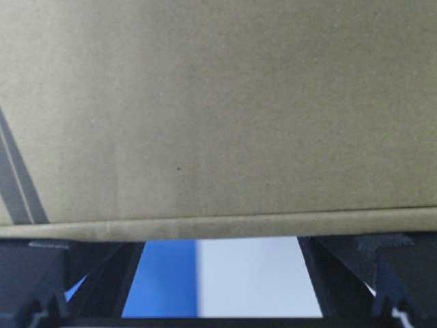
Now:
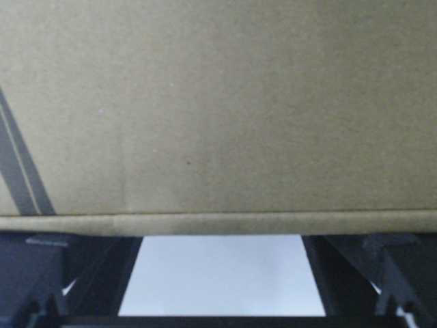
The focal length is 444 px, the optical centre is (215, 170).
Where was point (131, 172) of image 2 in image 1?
moved
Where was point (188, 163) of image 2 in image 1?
moved
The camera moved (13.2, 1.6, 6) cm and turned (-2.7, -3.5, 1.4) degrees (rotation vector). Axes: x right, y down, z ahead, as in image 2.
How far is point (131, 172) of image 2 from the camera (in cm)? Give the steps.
Match in image 1: it moved, so can't triangulate
Depth by eye: about 9.5 cm
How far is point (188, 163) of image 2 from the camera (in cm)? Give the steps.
Match in image 1: it moved, so can't triangulate
Depth by eye: about 9.3 cm
